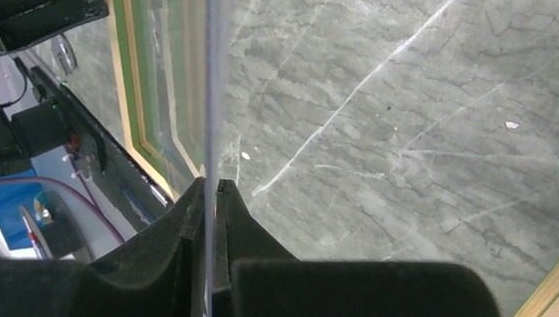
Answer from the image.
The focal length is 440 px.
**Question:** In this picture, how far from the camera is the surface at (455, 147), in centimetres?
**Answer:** 18.9 cm.

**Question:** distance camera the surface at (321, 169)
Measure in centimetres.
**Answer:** 25.4 cm.

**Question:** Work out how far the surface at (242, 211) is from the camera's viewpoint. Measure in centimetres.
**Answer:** 11.1 cm.

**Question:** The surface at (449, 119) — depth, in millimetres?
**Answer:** 185 mm.

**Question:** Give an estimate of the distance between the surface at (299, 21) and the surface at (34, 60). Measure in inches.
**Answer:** 20.8 in.

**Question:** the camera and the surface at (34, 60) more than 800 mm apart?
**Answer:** No.

